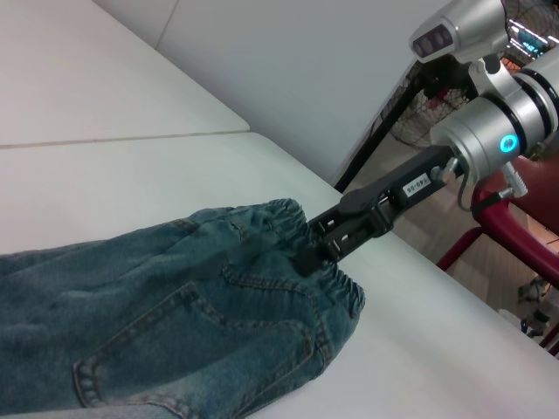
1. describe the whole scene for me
A pair of blue jeans with a stitched back pocket lies on a white surface, and a robot arm with a glowing blue ring reaches in from the right with its black gripper at one end of the fabric. A plain white panel stands behind the table. On the right there's a red chair-like object, a wood-look floor and some background clutter.
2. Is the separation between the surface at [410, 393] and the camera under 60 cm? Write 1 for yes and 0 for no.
1
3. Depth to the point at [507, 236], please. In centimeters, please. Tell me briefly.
Somewhere near 150.3 cm.
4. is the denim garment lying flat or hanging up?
It's lying on the table, a bit rumpled.
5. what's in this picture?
A silver and black robot arm has its gripper on a pair of blue denim pants lying on a white table.
